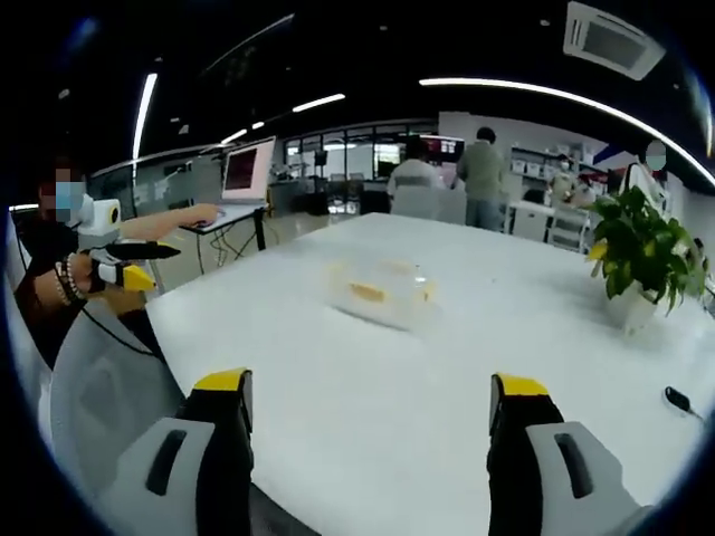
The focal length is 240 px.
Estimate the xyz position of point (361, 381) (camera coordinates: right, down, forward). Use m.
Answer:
(-0.008, 0.144, 0.288)

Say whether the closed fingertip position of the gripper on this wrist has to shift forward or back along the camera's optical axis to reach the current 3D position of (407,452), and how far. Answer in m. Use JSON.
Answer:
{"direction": "forward", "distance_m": 0.064}

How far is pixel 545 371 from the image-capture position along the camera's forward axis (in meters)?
0.265

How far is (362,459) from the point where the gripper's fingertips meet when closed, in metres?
0.149

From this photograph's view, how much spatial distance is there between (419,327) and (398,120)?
242.44 inches

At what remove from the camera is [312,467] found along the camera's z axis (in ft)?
0.571

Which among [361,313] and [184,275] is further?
[184,275]

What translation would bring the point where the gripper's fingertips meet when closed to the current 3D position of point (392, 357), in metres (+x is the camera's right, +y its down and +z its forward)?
(0.026, 0.070, 0.201)

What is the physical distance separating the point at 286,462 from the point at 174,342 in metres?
0.321

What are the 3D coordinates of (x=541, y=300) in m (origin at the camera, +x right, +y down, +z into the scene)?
(0.412, 0.069, 0.448)

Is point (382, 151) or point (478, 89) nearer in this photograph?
point (478, 89)

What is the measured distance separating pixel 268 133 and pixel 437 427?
7.210 meters

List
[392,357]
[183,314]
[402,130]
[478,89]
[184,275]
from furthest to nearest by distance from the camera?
[402,130] > [478,89] > [184,275] > [183,314] > [392,357]

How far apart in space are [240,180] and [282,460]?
0.922 meters

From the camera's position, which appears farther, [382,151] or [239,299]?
[382,151]

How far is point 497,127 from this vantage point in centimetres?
409.2

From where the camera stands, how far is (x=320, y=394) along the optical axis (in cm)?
26.7

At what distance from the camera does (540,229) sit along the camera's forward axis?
7.447ft

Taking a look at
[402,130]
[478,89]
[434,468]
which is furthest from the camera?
[402,130]

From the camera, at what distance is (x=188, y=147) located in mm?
4223

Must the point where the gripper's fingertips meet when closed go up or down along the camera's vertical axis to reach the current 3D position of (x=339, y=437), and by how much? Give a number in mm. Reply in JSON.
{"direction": "down", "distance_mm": 125}

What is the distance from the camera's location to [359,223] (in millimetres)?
1083

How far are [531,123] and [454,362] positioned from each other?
19.692 ft

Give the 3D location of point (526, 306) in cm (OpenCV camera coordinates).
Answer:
(34.9, 7.6, 43.1)

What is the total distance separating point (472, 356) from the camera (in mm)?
318

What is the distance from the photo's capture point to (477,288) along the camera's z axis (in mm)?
512

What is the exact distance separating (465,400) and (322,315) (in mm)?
283
